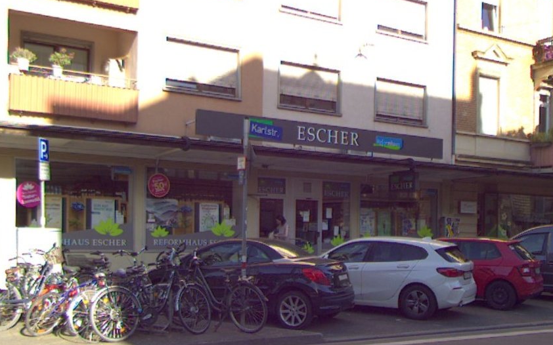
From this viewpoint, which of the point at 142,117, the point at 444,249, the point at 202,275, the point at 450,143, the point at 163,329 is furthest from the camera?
the point at 450,143

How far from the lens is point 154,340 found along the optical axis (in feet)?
26.8

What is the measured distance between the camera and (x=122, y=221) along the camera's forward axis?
55.0 feet

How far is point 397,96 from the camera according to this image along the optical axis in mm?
22142

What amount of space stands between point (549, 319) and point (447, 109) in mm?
12390

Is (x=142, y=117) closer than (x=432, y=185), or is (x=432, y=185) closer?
(x=142, y=117)

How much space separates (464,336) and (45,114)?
11.2 metres

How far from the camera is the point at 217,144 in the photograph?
1633 centimetres

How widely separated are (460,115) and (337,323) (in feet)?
49.1

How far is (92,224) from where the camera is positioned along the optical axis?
16.3 m

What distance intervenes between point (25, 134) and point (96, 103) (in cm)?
184

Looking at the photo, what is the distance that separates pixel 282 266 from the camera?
10.3 metres

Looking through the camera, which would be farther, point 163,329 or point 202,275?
point 202,275

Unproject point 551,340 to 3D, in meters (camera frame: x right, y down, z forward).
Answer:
(3.94, 2.32, 9.05)

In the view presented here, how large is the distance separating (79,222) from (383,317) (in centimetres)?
887

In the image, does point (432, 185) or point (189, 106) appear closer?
point (189, 106)

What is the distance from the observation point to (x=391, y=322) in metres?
10.6

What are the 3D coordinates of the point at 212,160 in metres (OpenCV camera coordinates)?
(-1.77, -0.31, 18.09)

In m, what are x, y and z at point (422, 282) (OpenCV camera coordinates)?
(2.66, 1.93, 11.63)

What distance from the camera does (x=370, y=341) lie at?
887cm

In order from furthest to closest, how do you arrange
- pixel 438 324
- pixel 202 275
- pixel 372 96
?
pixel 372 96 > pixel 438 324 > pixel 202 275

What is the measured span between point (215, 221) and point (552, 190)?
1505 cm

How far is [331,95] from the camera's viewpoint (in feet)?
68.3
